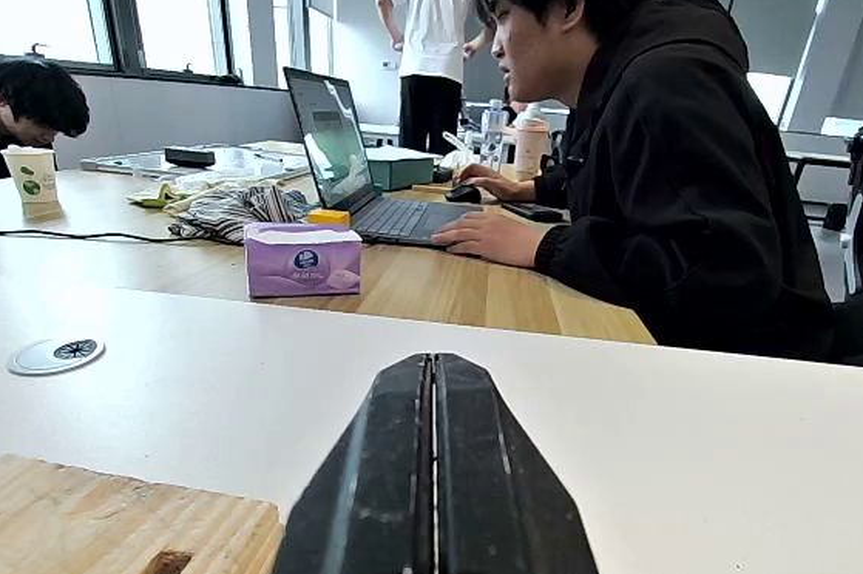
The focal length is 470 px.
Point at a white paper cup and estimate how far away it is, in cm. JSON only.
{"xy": [31, 164], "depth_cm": 81.6}
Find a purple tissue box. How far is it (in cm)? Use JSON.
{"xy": [291, 259], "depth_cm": 50.9}
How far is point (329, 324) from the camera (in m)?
0.435
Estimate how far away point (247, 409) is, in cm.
31.2
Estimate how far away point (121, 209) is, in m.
0.825
